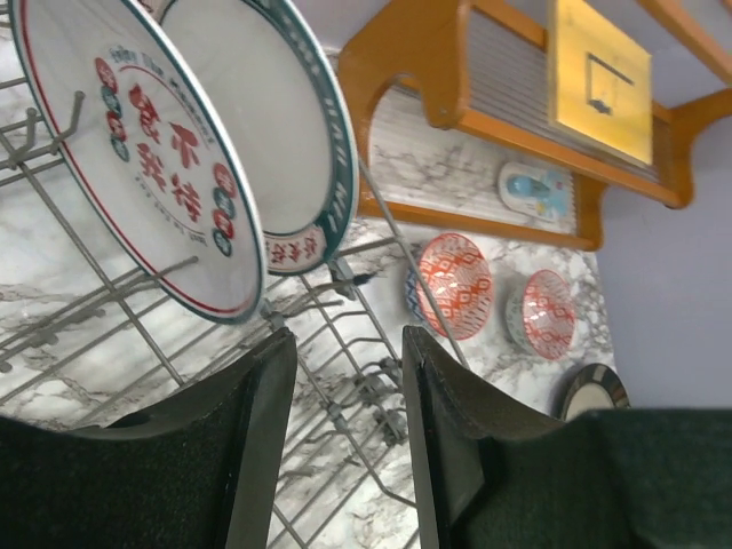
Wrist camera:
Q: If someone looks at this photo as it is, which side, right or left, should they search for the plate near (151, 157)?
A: left
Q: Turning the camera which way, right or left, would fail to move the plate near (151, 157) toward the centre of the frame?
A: right
